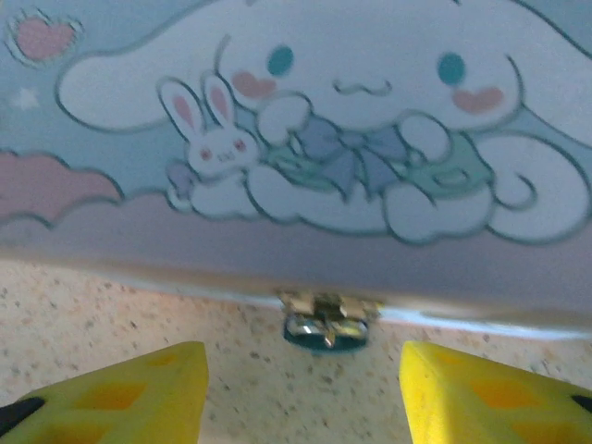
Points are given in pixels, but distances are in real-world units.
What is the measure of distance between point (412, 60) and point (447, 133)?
0.060 ft

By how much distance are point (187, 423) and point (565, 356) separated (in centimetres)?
12.1

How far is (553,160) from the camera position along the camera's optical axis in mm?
64

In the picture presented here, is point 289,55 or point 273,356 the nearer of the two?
point 289,55

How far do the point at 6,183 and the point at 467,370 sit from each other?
99 mm

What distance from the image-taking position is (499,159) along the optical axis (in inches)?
2.55

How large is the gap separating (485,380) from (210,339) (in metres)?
0.092

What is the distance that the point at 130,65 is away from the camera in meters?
0.078

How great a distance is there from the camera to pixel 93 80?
77 millimetres

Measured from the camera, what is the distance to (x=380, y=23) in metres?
0.077

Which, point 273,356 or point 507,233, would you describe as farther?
point 273,356

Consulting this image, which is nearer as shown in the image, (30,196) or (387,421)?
(30,196)

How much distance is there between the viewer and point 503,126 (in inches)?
2.63

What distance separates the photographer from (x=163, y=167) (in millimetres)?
69

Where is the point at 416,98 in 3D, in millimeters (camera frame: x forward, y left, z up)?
(70, -23, 25)

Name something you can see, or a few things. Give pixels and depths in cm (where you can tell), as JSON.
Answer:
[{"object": "shiny clasp", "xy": [328, 304], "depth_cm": 7.7}, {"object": "padlock", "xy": [326, 333]}, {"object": "pale tin box", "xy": [296, 139], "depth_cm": 6.9}]

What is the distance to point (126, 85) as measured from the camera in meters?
0.076

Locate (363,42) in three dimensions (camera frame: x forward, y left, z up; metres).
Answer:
(0.076, -0.014, 0.039)
